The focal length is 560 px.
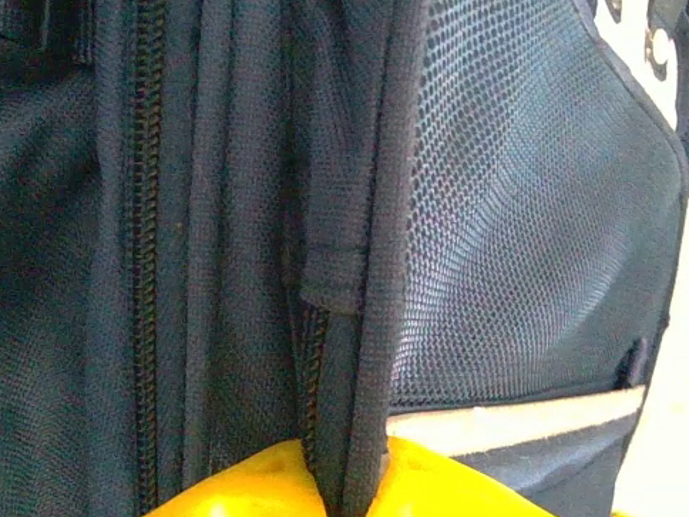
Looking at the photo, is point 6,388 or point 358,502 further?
point 6,388

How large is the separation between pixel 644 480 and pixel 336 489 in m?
0.598

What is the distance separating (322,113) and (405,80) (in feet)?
0.040

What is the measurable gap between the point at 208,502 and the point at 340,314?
29mm

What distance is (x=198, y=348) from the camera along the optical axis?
91 mm

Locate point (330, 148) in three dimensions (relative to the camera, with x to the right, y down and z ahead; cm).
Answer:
(-0.2, -1.5, 7.8)

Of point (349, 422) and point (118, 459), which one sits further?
point (118, 459)

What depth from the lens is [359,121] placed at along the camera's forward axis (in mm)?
76

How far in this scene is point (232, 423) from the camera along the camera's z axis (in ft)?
0.308

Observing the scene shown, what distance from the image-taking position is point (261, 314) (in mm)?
89

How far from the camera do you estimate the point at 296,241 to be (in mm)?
87

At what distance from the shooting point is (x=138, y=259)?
94 mm

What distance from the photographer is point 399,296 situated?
7.5 cm

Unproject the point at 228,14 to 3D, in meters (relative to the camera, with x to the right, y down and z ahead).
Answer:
(-0.018, -0.037, 0.085)

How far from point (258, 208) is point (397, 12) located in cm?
3.4

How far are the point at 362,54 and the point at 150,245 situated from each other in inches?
1.82

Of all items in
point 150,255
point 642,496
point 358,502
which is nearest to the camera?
point 358,502

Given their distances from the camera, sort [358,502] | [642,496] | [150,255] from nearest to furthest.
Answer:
[358,502], [150,255], [642,496]

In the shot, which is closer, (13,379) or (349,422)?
(349,422)

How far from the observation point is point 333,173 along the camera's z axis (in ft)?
0.255

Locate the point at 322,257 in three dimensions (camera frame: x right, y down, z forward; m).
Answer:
(-0.003, 0.000, 0.078)

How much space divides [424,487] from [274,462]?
0.073ft

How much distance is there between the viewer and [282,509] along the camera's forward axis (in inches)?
2.73
